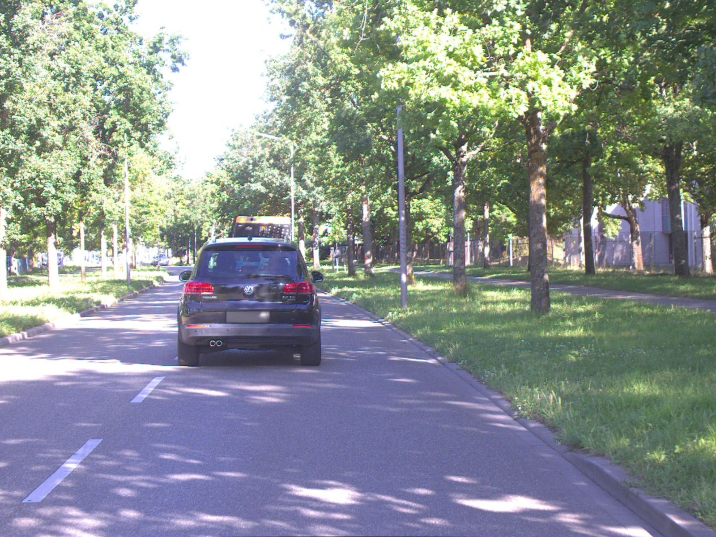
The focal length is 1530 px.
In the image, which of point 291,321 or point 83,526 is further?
point 291,321

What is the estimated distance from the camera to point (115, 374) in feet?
63.9

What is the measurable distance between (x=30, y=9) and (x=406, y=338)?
12115mm

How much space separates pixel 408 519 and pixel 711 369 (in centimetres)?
835

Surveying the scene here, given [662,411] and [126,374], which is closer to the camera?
[662,411]

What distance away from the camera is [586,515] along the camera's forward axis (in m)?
8.93

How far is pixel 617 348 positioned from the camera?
20.2m

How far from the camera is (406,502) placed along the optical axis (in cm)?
930

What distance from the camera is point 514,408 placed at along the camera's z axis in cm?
1465

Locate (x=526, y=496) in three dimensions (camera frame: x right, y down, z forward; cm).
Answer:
(104, 141, 955)

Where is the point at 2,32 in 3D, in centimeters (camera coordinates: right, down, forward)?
(-745, -490, 3204)

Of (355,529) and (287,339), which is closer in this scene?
(355,529)

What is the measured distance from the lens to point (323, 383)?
17541mm

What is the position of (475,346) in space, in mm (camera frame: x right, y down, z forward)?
(1664, 1100, 21711)

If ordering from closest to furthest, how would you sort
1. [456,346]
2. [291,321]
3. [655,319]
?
1. [291,321]
2. [456,346]
3. [655,319]

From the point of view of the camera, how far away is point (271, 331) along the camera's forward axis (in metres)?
18.4

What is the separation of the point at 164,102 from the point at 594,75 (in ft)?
105

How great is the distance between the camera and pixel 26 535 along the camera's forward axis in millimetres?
8191

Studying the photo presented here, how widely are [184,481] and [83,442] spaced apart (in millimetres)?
2489

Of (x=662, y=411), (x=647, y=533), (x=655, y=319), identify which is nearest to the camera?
(x=647, y=533)

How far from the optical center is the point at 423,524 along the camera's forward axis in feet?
28.4

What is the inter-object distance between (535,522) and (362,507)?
1.07 metres

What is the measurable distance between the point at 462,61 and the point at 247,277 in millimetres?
7911
